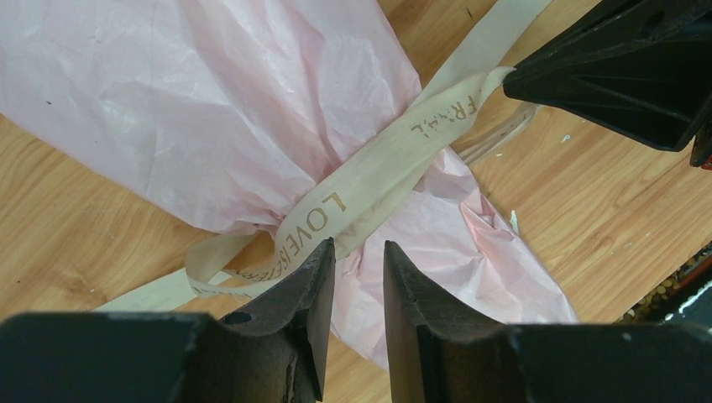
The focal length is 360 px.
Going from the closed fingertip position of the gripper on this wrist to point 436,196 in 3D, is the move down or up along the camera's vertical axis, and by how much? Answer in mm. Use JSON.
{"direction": "up", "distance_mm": 22}

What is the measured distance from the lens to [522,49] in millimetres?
226

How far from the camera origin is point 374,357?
23.0 cm

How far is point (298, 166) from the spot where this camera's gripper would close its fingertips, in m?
0.049

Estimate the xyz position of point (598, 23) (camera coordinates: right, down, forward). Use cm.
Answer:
(9.2, -7.1, 14.0)

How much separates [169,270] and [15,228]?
9.4cm

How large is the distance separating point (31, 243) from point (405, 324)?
0.865 ft

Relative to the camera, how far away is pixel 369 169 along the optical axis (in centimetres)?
16.8

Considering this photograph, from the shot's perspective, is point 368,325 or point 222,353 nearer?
point 222,353

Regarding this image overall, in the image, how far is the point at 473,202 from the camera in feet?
0.613

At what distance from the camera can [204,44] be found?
0.488 ft

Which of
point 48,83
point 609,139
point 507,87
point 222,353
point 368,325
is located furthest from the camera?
point 609,139

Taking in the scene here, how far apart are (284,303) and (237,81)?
11.0 centimetres

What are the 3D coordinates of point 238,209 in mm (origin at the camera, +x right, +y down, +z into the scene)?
(-63, 2, 183)

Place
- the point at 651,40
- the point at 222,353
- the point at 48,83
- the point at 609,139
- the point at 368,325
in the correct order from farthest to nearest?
the point at 609,139
the point at 368,325
the point at 48,83
the point at 651,40
the point at 222,353

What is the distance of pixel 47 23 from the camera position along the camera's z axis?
13.8 cm

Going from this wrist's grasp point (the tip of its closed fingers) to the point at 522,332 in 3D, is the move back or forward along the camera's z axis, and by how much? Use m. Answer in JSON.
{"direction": "back", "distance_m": 0.116}

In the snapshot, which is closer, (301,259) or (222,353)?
(222,353)

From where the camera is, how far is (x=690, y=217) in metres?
0.258

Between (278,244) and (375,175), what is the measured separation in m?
0.064

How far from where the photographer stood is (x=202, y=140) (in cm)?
16.3

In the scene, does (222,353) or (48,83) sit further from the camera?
(48,83)

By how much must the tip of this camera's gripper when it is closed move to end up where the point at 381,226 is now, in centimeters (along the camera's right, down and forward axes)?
(1.1, -0.7, 3.2)

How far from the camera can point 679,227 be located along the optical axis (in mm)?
259

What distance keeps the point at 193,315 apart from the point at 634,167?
29.7 cm

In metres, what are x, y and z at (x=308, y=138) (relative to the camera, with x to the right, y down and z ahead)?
(-0.025, -0.031, 0.170)
